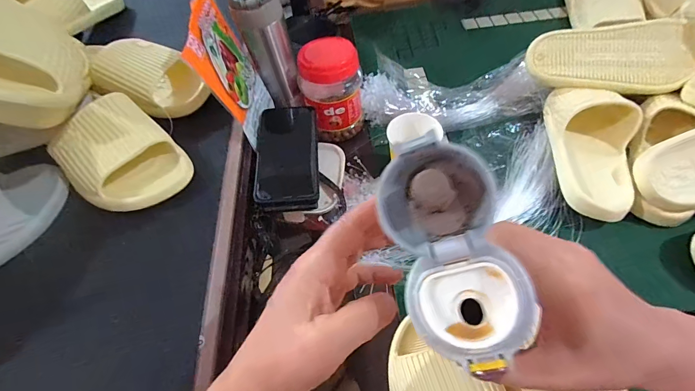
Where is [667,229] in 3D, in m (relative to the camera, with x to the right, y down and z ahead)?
(0.397, 0.042, 0.433)

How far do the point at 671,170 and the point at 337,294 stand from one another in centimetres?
45.4

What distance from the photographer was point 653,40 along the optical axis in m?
0.501

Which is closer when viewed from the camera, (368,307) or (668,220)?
(368,307)

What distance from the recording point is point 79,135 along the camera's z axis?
0.376 meters

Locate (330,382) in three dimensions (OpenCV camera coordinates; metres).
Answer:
(-0.017, 0.193, 0.361)

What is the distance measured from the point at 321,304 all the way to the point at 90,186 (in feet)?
1.023

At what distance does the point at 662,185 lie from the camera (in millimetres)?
431

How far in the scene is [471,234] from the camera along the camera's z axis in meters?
0.172

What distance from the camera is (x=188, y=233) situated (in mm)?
366

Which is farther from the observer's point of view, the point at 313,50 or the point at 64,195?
the point at 313,50

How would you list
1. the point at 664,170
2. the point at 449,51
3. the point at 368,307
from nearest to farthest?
the point at 368,307
the point at 664,170
the point at 449,51

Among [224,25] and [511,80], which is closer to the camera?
[224,25]

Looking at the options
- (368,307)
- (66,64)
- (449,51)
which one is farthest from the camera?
(449,51)

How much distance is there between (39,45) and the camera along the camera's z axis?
331 mm

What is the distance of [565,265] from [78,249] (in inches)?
16.63

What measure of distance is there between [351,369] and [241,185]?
9.53 inches

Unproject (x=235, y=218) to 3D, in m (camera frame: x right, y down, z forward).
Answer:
(-0.124, 0.026, 0.388)

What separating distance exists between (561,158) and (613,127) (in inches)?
3.77

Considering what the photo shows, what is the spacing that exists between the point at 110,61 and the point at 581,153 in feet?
2.077

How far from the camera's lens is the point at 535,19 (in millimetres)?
736

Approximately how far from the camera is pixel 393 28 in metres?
0.745

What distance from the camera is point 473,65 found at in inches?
27.02
